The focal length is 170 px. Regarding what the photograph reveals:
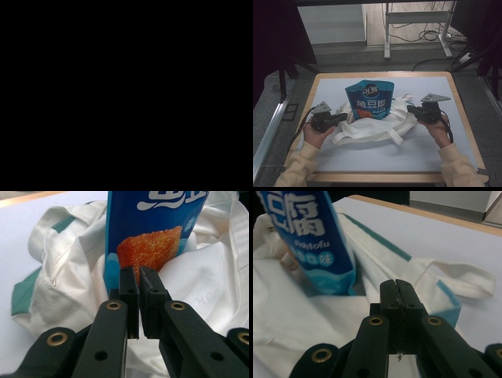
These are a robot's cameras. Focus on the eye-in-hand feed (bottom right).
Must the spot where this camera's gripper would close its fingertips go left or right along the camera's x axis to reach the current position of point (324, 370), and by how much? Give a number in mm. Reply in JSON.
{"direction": "left", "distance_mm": 27}

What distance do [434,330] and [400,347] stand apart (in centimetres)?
2.3

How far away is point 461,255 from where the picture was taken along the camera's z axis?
293 millimetres

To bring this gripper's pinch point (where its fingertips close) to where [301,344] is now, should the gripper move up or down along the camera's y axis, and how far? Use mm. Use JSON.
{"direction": "down", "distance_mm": 62}

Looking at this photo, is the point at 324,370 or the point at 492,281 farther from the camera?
the point at 492,281

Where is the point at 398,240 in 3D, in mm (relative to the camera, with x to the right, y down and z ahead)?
(42, -90, 346)

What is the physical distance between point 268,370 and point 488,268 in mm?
334

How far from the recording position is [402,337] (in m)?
0.080

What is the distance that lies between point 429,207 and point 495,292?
5.450 feet

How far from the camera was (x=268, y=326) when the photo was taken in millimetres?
201

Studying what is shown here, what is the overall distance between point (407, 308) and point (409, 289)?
2.2 cm

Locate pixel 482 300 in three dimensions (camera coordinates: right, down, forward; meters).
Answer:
(0.144, 0.022, 0.228)

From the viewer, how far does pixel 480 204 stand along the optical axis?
139.0 centimetres

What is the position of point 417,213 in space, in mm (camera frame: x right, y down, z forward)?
(105, -185, 437)

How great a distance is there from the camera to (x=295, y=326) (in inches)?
7.80

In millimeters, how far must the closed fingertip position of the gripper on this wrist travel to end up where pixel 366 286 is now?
101

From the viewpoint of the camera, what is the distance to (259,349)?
0.199 meters

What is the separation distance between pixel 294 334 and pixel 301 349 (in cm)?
1.9

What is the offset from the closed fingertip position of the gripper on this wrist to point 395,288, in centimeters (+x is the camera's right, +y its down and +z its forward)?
(0.0, -0.4, -1.0)

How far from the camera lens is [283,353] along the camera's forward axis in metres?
0.196

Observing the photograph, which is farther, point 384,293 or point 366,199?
point 366,199

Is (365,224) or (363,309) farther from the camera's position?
(365,224)

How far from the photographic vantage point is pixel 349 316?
0.655ft

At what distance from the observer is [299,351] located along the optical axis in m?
0.193

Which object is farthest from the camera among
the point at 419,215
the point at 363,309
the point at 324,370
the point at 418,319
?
the point at 419,215

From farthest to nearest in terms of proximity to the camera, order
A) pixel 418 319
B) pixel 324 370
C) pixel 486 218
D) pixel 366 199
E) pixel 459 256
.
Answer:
1. pixel 486 218
2. pixel 366 199
3. pixel 459 256
4. pixel 418 319
5. pixel 324 370

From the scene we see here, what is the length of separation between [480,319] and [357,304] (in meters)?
0.156
